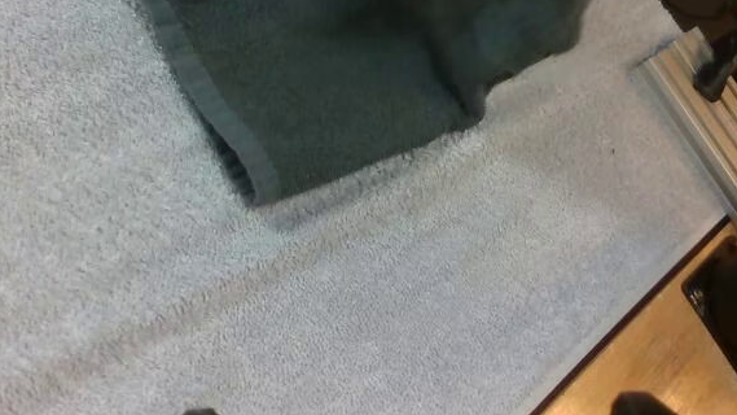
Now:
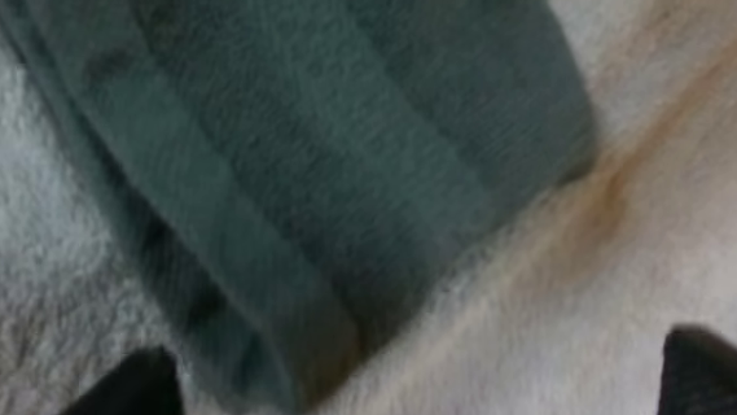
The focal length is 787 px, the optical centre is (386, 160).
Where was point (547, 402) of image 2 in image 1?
[410, 216]
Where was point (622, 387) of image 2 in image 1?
[467, 223]
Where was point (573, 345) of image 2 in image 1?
[429, 193]
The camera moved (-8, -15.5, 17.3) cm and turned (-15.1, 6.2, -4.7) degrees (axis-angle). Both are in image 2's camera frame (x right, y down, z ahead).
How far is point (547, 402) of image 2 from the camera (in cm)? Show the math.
Match in image 1: (410, 216)
Lens distortion: small
Corrected for the turn = (410, 216) rotated by (15.1, -6.2, 4.7) degrees = (328, 5)
Parallax in y = 5 - 402 = -397 px
Pixels from centre = 5 - 160 = -155 px
Depth = (focal length * move down - pixels from centre * move ahead) / parallax = (787 * (-15.5) - (-155) * 17.3) / (-397) = (-12198.5 - (-2681.5)) / (-397) = -9517 / (-397) = 24.0 cm
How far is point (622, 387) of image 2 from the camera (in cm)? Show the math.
Match in image 1: (467, 223)
Lens distortion: small
Corrected for the turn = (467, 223) rotated by (15.1, -6.2, 4.7) degrees = (385, 17)
Parallax in y = 17 - 387 = -370 px
Pixels from centre = 17 - 160 = -143 px
Depth = (focal length * move down - pixels from centre * move ahead) / parallax = (787 * (-15.5) - (-143) * 17.3) / (-370) = (-12198.5 - (-2473.9)) / (-370) = -9724.6 / (-370) = 26.3 cm
